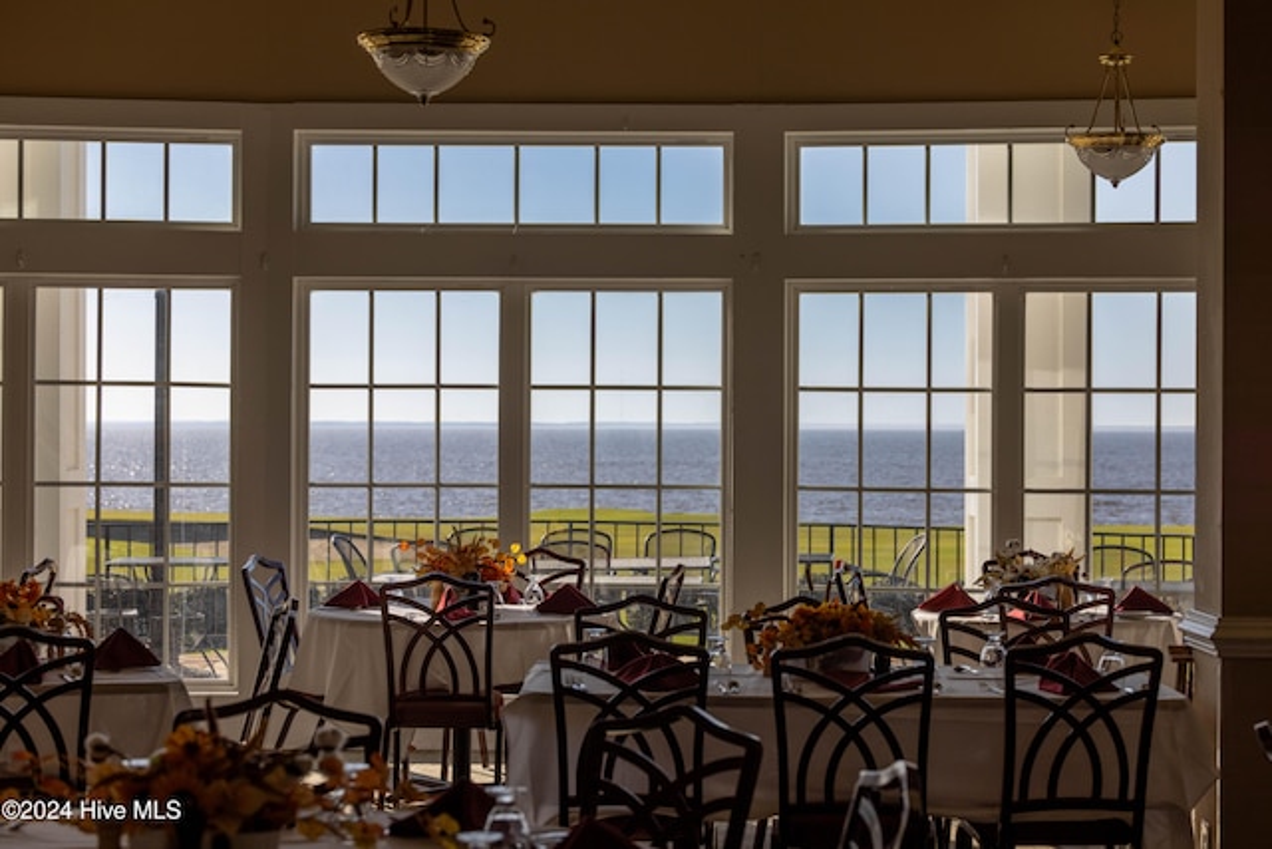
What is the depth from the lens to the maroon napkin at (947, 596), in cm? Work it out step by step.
Edges: (917, 608), (973, 598)
Actual size across the view: about 28.0 cm
Size in pixels = sqrt((973 - 917)^2 + (608 - 598)^2) = 57 px
Focal length: about 1700 px
Depth = focal length * actual size / size in pixels = 1700 * 28.0 / 57 = 835.1 cm
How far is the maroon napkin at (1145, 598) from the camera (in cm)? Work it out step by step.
Edges: (1116, 607), (1174, 611)
Actual size across the view: about 28.0 cm
Size in pixels = sqrt((1174 - 1116)^2 + (611 - 607)^2) = 58 px
Depth = focal length * actual size / size in pixels = 1700 * 28.0 / 58 = 820.7 cm
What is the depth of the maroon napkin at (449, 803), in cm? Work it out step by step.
Edges: (393, 819), (494, 803)
Actual size across the view: about 21.9 cm
Size in pixels = sqrt((494 - 393)^2 + (819 - 803)^2) = 102 px
Depth = focal length * actual size / size in pixels = 1700 * 21.9 / 102 = 365.0 cm
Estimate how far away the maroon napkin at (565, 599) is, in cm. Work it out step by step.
Edges: (537, 612), (583, 593)
Actual size across the view: about 23.4 cm
Size in pixels = sqrt((583 - 537)^2 + (612 - 593)^2) = 50 px
Depth = focal length * actual size / size in pixels = 1700 * 23.4 / 50 = 795.6 cm
